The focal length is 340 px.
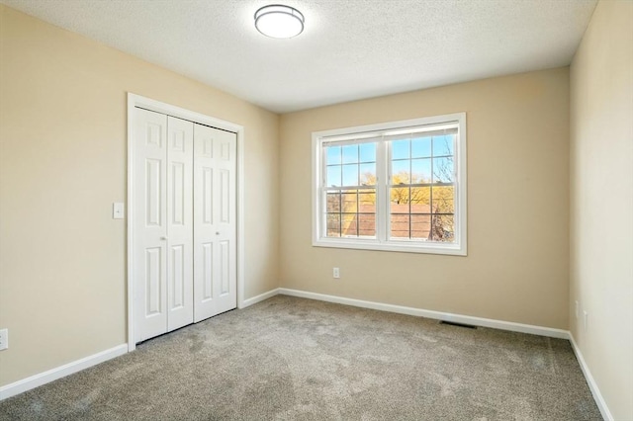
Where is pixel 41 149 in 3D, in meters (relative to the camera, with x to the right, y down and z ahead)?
(-1.89, -0.42, 2.31)

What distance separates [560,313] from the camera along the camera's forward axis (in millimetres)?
3078

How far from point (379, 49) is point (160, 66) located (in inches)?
77.7

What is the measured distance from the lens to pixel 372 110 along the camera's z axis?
4027mm

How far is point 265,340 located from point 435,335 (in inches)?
62.5

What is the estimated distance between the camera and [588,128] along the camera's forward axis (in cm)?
239

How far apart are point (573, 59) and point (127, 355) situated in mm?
4513

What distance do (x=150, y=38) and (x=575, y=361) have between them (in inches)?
161

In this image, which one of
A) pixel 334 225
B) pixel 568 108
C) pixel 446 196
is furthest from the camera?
pixel 334 225

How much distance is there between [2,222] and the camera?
2.13 metres

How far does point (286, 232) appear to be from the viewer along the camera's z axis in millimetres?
4688

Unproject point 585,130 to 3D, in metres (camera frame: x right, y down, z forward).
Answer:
(2.00, -0.59, 2.50)

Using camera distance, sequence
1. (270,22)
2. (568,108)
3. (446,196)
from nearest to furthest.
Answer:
(270,22) → (568,108) → (446,196)

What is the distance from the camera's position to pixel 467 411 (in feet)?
6.51

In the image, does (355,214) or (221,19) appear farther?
(355,214)

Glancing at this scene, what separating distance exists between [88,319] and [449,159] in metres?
3.67

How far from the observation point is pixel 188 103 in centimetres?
336

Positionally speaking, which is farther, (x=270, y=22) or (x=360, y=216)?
(x=360, y=216)

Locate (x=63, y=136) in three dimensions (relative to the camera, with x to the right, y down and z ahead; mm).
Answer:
(-1826, -532, 2430)

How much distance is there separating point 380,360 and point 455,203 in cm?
189

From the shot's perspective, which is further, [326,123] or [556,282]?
[326,123]

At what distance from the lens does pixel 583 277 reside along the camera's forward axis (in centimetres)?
255

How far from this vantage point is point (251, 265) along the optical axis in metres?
4.24
